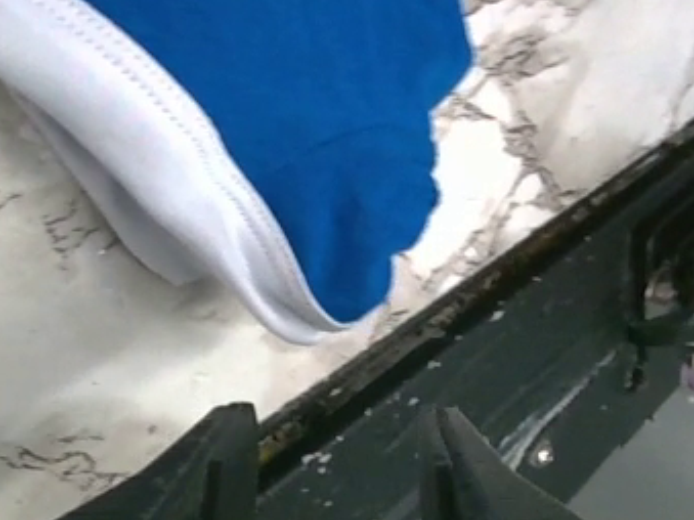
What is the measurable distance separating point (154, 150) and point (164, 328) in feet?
0.167

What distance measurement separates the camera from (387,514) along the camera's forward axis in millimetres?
263

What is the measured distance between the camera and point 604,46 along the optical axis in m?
0.294

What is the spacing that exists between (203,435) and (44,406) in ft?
0.194

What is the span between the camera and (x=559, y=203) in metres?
0.295

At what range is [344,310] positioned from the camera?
0.201 metres

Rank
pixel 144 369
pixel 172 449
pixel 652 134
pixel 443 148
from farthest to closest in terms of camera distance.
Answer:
pixel 652 134 → pixel 443 148 → pixel 144 369 → pixel 172 449

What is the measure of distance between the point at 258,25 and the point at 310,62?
0.017 metres

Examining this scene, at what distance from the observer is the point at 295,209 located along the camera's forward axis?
187 millimetres

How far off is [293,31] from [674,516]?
0.418m

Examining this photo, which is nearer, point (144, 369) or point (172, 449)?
point (172, 449)

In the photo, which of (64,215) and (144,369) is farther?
(144,369)

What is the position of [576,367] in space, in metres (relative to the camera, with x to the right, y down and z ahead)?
(0.097, 0.046, 0.334)

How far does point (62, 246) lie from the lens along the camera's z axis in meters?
0.161

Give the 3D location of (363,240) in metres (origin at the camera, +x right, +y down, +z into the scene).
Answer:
(0.004, -0.005, 0.201)

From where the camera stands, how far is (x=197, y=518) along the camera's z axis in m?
0.096

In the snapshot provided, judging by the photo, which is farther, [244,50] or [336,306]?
[336,306]

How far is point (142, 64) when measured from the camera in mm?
141

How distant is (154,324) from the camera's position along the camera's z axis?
18.0 cm

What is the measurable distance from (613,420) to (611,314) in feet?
0.188

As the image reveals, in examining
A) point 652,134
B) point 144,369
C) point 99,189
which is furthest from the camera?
point 652,134

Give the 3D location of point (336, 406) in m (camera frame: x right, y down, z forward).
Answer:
(-0.003, 0.043, 0.234)

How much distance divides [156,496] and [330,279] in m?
0.107
